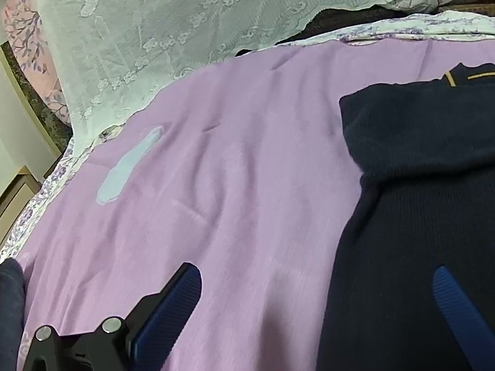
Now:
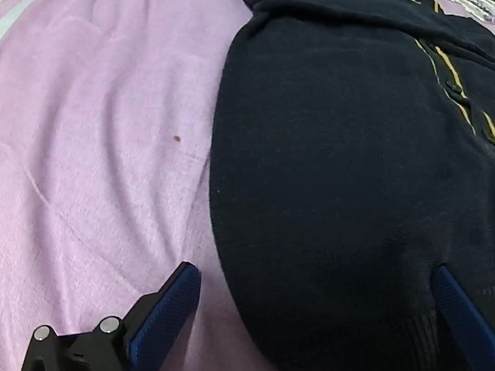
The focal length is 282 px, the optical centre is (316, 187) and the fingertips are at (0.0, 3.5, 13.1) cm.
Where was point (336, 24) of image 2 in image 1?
[457, 178]
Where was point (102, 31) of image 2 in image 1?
[207, 221]
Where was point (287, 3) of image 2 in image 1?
[395, 172]
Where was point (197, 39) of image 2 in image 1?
[302, 240]
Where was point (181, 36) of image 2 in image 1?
[285, 236]
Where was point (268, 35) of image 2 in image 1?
[378, 230]
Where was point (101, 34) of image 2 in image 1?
[206, 225]
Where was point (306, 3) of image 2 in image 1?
[418, 163]
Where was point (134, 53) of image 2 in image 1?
[239, 262]
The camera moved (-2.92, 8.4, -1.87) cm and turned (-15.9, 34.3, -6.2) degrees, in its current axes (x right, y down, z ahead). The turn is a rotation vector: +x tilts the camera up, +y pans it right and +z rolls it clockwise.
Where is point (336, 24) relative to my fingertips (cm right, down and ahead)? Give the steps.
Match in image 1: (457, 178)
Lens distortion: too large to triangulate
Depth ≈ 20.2 cm
Right of the camera ≈ 1.6 cm
Down from the camera ≈ -13.3 cm
From the fingertips = (right, down, depth) − fingertips = (1.6, -13.3, 20.2) − (0.0, 3.5, 13.1) = (1.6, -16.8, 7.1) cm
Between the fingers? no
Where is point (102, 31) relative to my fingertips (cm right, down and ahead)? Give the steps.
Match in image 1: (207, 221)
Lens distortion: too large to triangulate
Depth ≈ 14.5 cm
Right of the camera ≈ -16.5 cm
Down from the camera ≈ -12.1 cm
From the fingertips = (right, down, depth) − fingertips = (-16.5, -12.1, 14.5) − (0.0, 3.5, 13.1) = (-16.5, -15.6, 1.4) cm
Between the fingers? no
